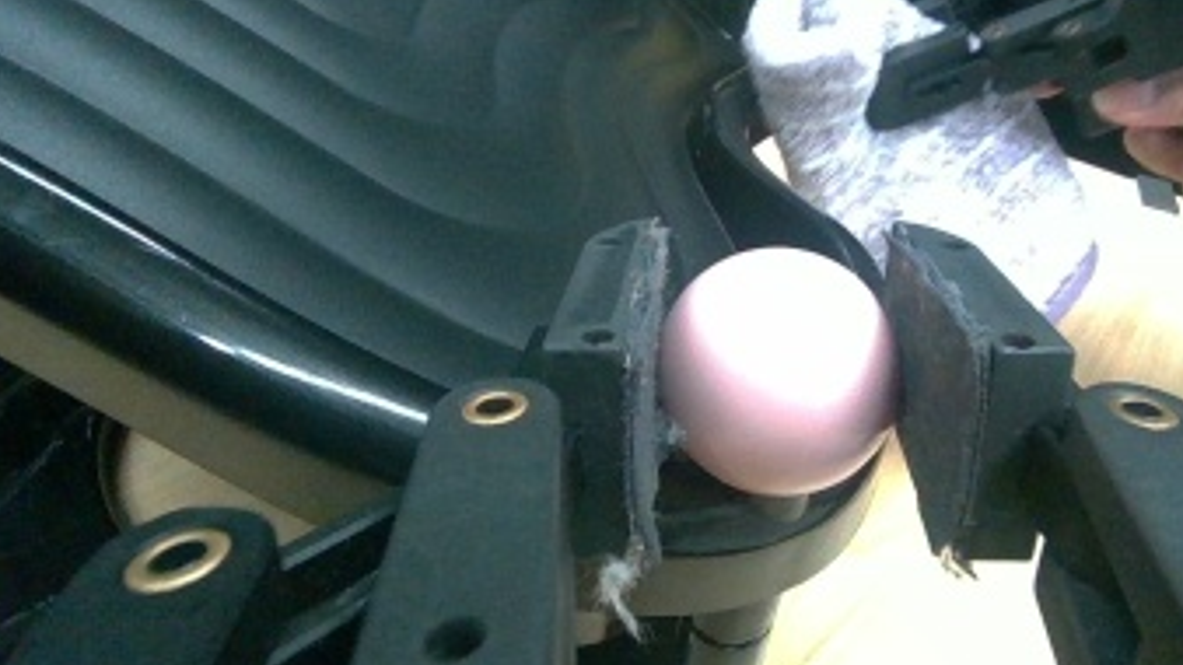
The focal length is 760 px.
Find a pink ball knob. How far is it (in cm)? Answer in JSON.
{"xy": [775, 369], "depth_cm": 9.3}
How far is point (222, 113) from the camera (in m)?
0.152
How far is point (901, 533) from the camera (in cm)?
23.8
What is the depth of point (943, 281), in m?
0.087
